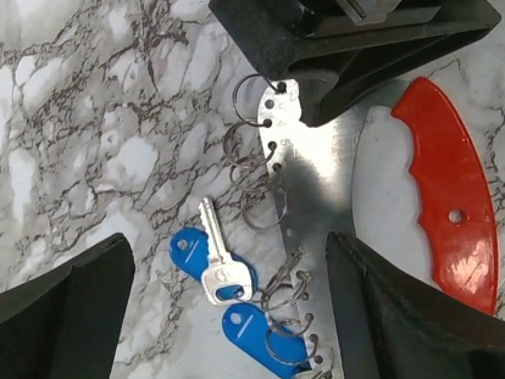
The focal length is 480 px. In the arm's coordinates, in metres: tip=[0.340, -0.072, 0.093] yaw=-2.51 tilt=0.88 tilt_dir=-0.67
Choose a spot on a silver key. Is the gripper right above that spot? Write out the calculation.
Silver key: pixel (225, 272)
Where the gripper would land: (284, 217)
Gap right in the picture ≈ -0.029 m
Gap up in the picture ≈ -0.027 m
Picture right, in the arm's axes = (cos(yaw), sin(yaw)) = (cos(-2.51), sin(-2.51)) = (-0.807, -0.590)
Picture up, in the arm's axes = (-sin(yaw), cos(yaw)) = (0.590, -0.807)
Move = gap right * picture right + gap up * picture up = -0.029 * (-0.807, -0.590) + (-0.027) * (0.590, -0.807) = (0.007, 0.039) m
Goal = tip + move = (0.340, -0.072) + (0.007, 0.039) = (0.347, -0.033) m
Length of the move = sqrt(0.007^2 + 0.039^2) = 0.040 m
Lined up (within 0.02 m)? 0.040 >= 0.02, so no
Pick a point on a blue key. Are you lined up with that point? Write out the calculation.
Blue key: pixel (245, 327)
Where the gripper would land: (284, 217)
Gap right in the picture ≈ -0.020 m
Gap up in the picture ≈ -0.054 m
Picture right, in the arm's axes = (cos(yaw), sin(yaw)) = (cos(-2.51), sin(-2.51)) = (-0.807, -0.590)
Picture up, in the arm's axes = (-sin(yaw), cos(yaw)) = (0.590, -0.807)
Move = gap right * picture right + gap up * picture up = -0.020 * (-0.807, -0.590) + (-0.054) * (0.590, -0.807) = (-0.016, 0.055) m
Goal = tip + move = (0.340, -0.072) + (-0.016, 0.055) = (0.324, -0.017) m
Length of the move = sqrt((-0.016)^2 + 0.055^2) = 0.057 m
Lined up (within 0.02 m)? 0.057 >= 0.02, so no
